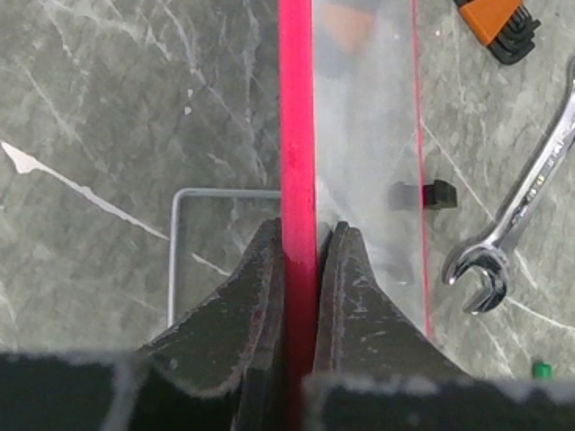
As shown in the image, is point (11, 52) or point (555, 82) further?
point (555, 82)

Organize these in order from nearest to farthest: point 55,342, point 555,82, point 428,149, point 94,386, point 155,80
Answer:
point 94,386 < point 55,342 < point 155,80 < point 428,149 < point 555,82

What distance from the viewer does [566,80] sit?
47.7 centimetres

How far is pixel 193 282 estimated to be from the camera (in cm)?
38.7

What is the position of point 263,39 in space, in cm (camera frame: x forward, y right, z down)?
(41.0, -1.4, -10.8)

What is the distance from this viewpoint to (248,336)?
0.286 feet

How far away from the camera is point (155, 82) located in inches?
15.31

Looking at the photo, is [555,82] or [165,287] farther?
[555,82]

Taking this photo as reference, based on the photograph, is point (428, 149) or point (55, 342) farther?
point (428, 149)

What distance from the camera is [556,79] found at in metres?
0.474

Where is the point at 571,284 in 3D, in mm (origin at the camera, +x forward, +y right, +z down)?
(462, 199, 48)

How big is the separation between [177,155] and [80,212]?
0.060m

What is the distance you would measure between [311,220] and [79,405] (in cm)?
8.9

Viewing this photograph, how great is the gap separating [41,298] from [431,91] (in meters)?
0.266

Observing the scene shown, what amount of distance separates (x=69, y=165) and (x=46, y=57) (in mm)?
61

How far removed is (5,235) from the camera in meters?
0.361

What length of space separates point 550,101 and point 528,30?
0.176 feet

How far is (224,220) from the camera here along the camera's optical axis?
1.295 ft

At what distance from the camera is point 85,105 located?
1.237 feet

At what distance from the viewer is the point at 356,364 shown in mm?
77

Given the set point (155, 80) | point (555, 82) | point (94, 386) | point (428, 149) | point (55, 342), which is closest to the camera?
point (94, 386)

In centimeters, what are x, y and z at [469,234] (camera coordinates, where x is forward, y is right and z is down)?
(44.2, 12.1, 1.2)
